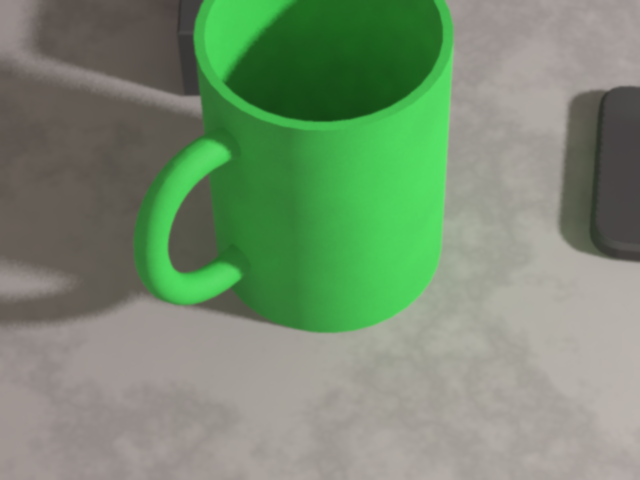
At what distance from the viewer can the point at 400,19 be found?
540 mm

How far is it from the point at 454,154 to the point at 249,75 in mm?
87

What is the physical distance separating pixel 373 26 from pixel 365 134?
0.071 m

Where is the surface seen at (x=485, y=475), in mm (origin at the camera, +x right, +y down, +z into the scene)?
(50, 71, 533)

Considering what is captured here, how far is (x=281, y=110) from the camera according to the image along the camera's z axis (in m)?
0.582

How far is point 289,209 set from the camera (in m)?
0.517

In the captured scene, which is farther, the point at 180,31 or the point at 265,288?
the point at 180,31

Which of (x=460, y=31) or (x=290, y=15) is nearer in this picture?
(x=290, y=15)

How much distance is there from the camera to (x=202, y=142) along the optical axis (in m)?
0.500

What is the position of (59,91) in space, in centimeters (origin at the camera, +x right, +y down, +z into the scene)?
(-9.2, -5.3, 62.9)

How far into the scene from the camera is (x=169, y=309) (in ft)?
1.876

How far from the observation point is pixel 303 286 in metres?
0.546

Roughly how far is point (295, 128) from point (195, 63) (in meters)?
0.134

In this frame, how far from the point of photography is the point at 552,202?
59.5 cm

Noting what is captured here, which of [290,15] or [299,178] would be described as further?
[290,15]

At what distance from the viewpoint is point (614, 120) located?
0.606m

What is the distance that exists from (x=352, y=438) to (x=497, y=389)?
0.048 meters
